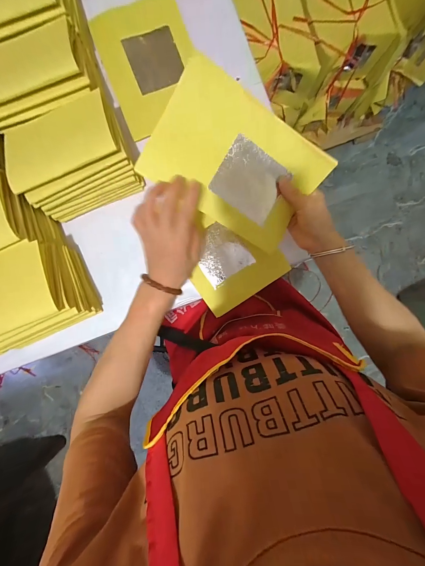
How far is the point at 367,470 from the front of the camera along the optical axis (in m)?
0.151

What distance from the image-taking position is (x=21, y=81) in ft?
1.164

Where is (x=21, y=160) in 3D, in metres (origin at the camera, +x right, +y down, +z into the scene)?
(-0.274, -0.176, 0.358)

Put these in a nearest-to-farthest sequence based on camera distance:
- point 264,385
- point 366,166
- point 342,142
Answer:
point 264,385, point 342,142, point 366,166

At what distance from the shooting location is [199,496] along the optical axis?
165 mm

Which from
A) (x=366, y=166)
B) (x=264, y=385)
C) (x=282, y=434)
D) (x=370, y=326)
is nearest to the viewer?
(x=282, y=434)

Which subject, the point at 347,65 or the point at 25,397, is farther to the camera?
the point at 25,397

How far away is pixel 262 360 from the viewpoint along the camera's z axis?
24.5cm

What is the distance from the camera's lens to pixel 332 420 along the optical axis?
0.588 ft

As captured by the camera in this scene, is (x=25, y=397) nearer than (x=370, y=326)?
No

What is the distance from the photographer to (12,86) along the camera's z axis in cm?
35.0

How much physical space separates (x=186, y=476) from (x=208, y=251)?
1.089ft

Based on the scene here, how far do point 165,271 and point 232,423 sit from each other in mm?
190

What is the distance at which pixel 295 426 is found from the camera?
0.186m

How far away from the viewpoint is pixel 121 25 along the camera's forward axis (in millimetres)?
453

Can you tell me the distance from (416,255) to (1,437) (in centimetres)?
249.1

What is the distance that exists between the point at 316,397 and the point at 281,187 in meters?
0.290

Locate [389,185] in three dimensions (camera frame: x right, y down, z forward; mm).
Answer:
(966, -533, 1368)

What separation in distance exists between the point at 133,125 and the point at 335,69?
706 millimetres

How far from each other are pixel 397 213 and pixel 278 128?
1386 mm

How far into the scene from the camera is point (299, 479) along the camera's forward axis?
15.6 cm

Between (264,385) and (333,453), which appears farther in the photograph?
(264,385)

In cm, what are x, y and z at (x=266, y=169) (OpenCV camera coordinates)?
(7.7, -16.3, 35.9)
